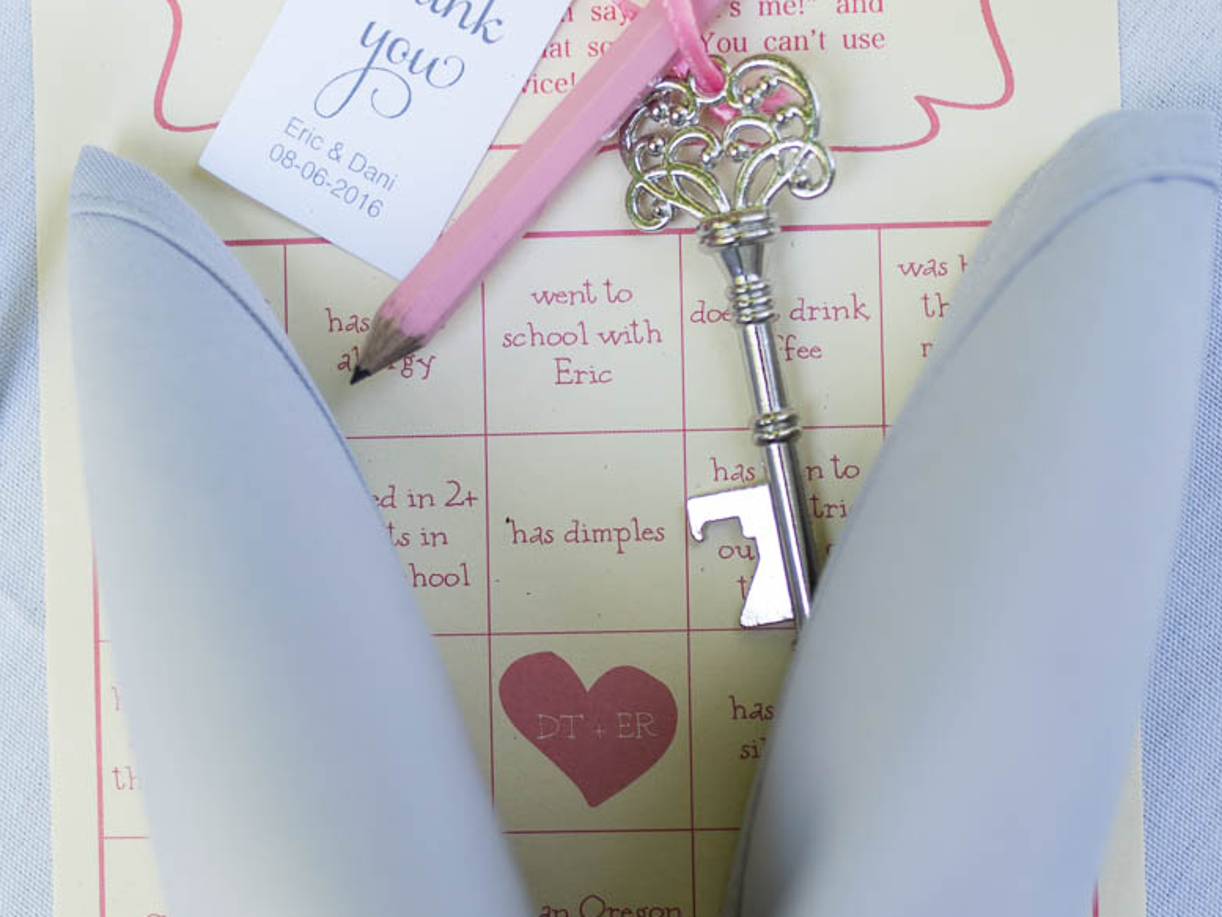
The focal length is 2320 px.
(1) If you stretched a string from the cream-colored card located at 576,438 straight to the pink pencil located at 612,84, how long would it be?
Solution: Approx. 0.045 metres.
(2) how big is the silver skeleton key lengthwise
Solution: Approx. 0.069 metres.
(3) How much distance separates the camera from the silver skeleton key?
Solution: Approx. 0.287 metres.
